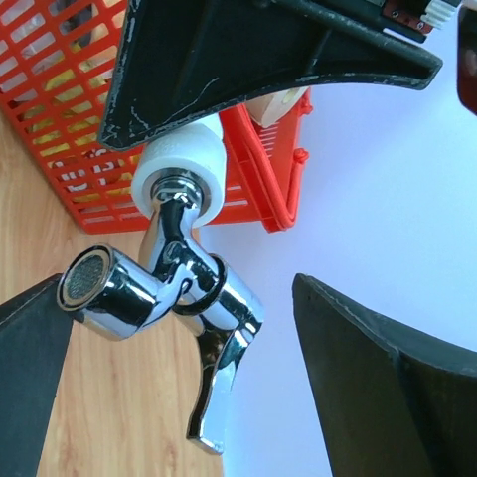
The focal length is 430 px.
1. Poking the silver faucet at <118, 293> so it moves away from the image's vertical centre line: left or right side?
right
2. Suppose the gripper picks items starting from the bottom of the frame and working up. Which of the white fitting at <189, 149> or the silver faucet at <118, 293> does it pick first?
the silver faucet
